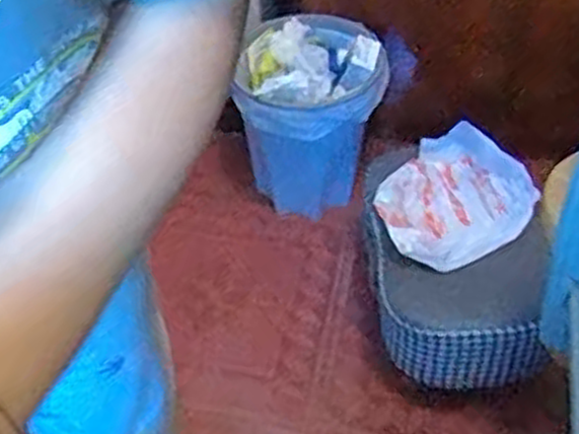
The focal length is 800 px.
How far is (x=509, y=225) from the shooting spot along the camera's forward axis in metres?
1.102

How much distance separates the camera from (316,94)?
1.250 metres

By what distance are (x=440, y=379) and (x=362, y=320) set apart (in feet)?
0.724

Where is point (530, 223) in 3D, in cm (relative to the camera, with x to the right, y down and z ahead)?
(33.5, 0.7, 111.2)

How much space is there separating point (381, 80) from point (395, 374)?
0.459 meters

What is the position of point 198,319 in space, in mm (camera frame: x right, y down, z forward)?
(-143, 157, 1294)

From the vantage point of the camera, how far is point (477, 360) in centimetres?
106.5

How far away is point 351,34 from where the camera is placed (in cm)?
127.3

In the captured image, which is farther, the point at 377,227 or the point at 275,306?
the point at 275,306

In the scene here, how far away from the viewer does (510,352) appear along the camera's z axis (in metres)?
1.041

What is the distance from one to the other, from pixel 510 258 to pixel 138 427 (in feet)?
1.942

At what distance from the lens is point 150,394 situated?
26.11 inches

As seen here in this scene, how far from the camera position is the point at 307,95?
1.243m

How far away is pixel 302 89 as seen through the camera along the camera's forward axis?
1.237 metres

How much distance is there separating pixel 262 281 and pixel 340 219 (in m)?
0.172

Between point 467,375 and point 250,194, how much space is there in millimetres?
548

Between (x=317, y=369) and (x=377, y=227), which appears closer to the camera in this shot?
(x=377, y=227)

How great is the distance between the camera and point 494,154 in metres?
1.144

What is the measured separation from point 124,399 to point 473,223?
62.2 cm

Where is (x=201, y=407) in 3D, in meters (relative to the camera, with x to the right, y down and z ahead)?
(-0.126, 0.268, 1.198)
